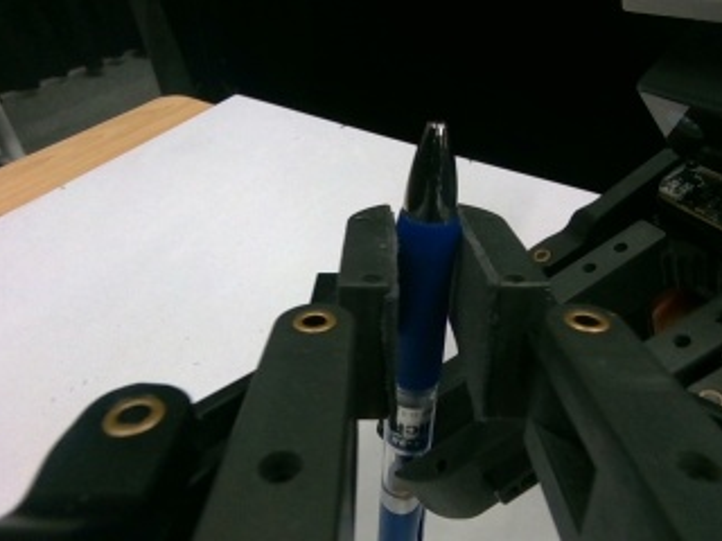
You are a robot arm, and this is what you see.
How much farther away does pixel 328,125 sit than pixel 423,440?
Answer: 33.8 cm
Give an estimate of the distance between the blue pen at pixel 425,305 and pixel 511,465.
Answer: 4.9 cm
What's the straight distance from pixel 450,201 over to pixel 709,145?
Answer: 8.1 cm
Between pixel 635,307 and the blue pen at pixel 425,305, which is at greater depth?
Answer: pixel 635,307
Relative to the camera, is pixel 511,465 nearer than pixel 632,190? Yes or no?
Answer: yes
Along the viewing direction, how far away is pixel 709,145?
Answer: 12.2 cm
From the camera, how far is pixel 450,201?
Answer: 9.3 cm
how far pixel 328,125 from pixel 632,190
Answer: 34.7 cm
